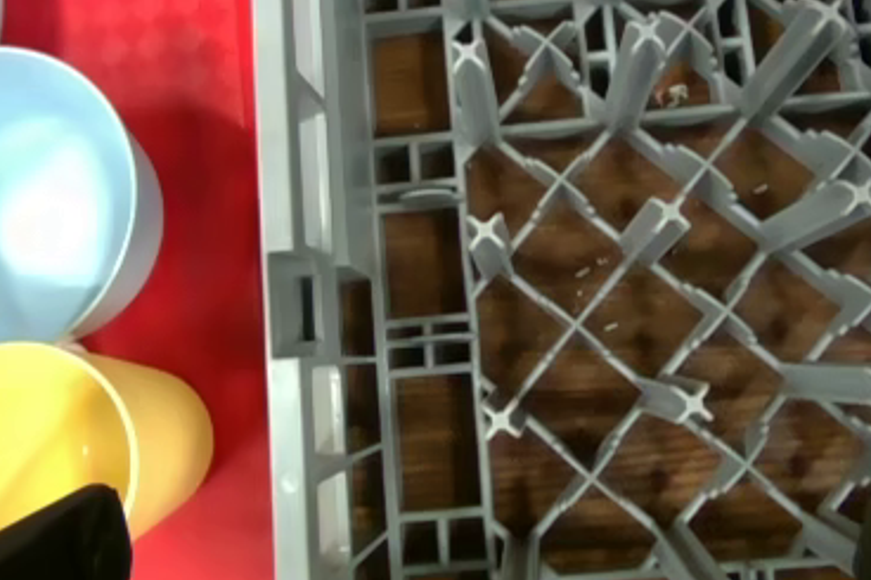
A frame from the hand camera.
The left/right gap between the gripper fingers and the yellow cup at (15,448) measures one hundred seventy millimetres left.
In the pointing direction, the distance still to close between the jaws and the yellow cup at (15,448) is one hundred forty-three millimetres.
